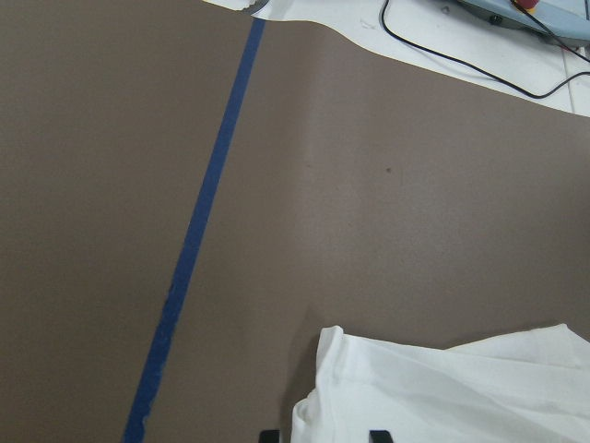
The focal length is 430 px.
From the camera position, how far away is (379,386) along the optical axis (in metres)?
0.247

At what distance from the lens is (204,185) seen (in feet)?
0.915

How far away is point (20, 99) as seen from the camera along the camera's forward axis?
0.277m

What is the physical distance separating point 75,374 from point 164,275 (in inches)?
2.62

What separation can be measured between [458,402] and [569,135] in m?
0.266

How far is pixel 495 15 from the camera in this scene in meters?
0.586

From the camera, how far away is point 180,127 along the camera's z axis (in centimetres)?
29.4

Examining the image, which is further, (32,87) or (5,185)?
(32,87)

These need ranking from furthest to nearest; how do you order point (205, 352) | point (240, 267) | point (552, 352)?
point (552, 352)
point (240, 267)
point (205, 352)

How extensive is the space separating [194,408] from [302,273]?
0.098m

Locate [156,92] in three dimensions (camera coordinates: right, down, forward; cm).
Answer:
(-9.8, -9.3, 30.3)

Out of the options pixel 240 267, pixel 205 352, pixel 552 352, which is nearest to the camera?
pixel 205 352

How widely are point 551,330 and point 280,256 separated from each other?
19.1 centimetres

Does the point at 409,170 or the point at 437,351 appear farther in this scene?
the point at 409,170

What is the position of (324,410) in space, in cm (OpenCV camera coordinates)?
(1.6, 10.2, 23.6)

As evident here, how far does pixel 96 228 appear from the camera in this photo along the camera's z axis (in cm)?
25.2

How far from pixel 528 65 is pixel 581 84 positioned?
0.264 ft

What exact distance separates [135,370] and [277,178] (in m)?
0.147

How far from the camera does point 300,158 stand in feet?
1.002

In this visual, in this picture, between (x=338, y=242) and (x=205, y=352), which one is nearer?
(x=205, y=352)

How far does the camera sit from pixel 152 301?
0.241 m

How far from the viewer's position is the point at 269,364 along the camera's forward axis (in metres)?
0.240

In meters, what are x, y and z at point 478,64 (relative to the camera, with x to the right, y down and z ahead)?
(0.239, -0.209, 0.559)
